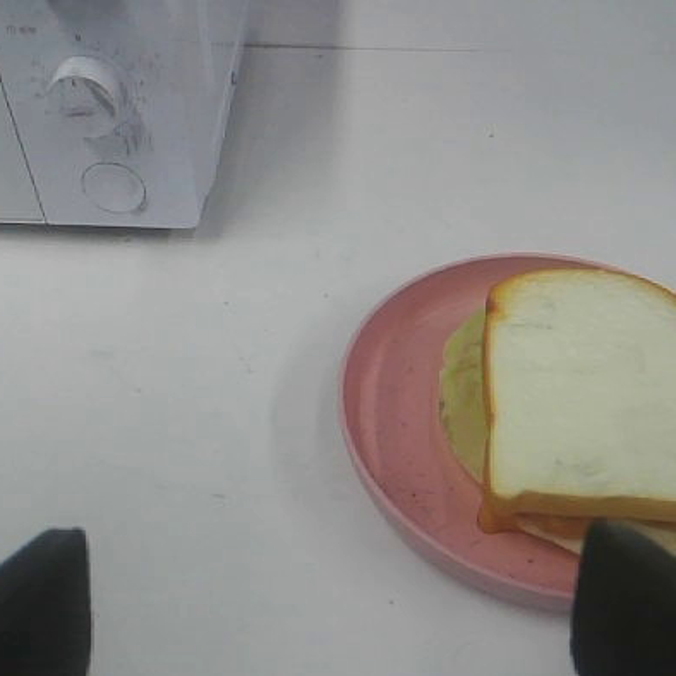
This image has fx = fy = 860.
Is it the pink plate at <414, 479> or the microwave at <21, 105> that is farther from the gripper's fingertips?
microwave

To bring the pink plate at <414, 479> to the round button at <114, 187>, should the robot move it toward the left or the right side of the image?
left

To place the round button at the pink plate at <414, 479>, would a person move it down or up in the picture?
down

